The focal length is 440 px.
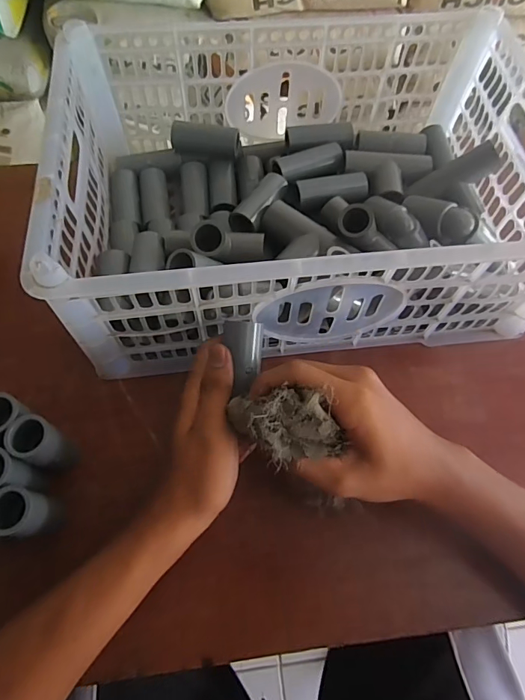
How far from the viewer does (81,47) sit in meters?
0.367

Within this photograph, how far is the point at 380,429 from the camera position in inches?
10.82

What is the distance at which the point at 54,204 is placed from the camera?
0.291 metres

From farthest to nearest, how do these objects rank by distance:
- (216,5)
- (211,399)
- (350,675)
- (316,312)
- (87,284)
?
(216,5) → (350,675) → (316,312) → (211,399) → (87,284)

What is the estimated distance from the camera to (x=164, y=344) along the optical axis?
14.16 inches

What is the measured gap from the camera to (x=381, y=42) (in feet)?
1.328

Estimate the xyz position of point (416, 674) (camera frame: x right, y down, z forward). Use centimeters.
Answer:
(12.9, 26.9, 37.9)

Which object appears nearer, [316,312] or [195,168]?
[316,312]

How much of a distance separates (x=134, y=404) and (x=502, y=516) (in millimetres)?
286

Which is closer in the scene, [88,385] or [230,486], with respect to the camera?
[230,486]

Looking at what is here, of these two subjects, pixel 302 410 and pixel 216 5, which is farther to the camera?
pixel 216 5

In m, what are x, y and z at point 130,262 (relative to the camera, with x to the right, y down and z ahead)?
(-0.113, -0.076, 0.368)

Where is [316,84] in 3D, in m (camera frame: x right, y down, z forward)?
(0.055, -0.272, 0.431)

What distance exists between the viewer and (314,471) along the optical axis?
0.278 metres

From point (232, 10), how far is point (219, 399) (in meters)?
0.897

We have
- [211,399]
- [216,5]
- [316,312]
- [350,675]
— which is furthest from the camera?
[216,5]

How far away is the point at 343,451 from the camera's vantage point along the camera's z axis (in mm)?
284

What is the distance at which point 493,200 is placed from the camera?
0.421 metres

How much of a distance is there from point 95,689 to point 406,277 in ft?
1.265

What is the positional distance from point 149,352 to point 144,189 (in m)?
0.186

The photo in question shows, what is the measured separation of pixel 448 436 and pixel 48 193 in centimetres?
36.8

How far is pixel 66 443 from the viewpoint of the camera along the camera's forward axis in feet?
1.160

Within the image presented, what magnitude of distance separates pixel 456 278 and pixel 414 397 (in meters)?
0.118
